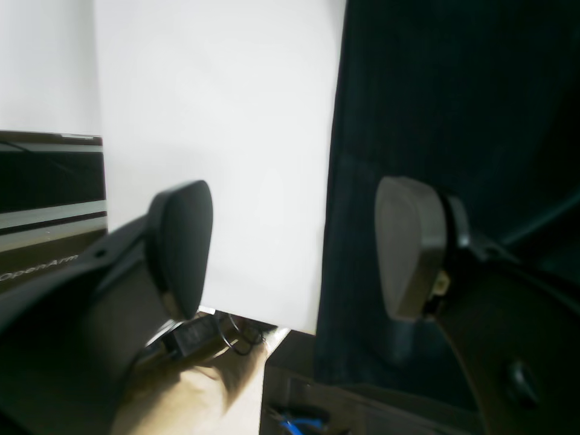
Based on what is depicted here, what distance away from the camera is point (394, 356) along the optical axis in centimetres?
23.3

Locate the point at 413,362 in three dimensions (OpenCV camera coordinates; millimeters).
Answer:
(88, 103, 228)

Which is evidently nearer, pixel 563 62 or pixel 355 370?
pixel 563 62

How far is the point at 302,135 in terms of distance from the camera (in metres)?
0.248

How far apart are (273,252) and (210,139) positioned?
112mm

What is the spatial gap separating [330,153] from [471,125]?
0.091 m

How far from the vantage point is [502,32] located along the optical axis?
18.0 centimetres

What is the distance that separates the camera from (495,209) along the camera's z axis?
193 millimetres

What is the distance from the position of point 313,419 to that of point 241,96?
60.8 centimetres

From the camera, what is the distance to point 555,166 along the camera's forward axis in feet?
0.579

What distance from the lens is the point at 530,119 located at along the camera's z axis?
17.9 centimetres

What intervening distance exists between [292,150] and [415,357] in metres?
0.176

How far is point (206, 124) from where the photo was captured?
0.285 metres

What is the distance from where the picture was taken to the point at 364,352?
243 millimetres

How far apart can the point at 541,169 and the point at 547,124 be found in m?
0.025

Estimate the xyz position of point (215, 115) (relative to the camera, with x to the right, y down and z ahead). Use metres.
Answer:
(-0.062, -0.085, 0.279)

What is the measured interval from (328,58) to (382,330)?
0.651 ft

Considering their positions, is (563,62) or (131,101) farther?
(131,101)

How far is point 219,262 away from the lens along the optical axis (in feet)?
0.983

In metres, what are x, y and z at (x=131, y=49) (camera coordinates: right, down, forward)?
(-0.144, -0.153, 0.305)
